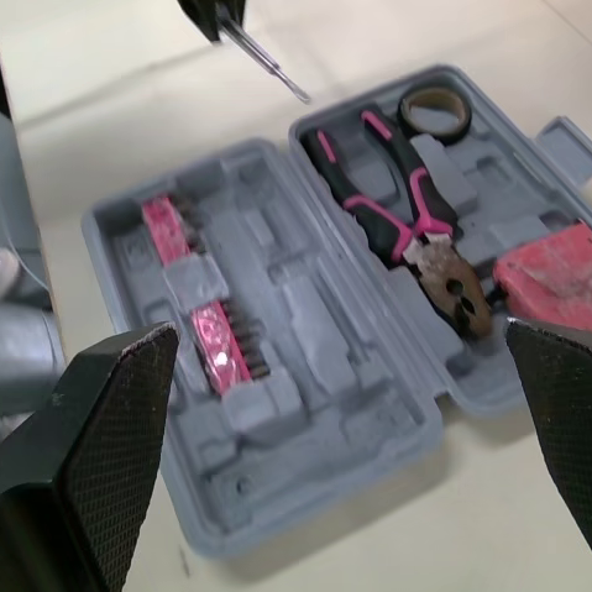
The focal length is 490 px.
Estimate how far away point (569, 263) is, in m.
0.234
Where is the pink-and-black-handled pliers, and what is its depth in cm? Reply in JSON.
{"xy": [420, 246], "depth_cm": 25.8}
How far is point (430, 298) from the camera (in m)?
0.238
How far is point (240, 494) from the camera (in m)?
0.209
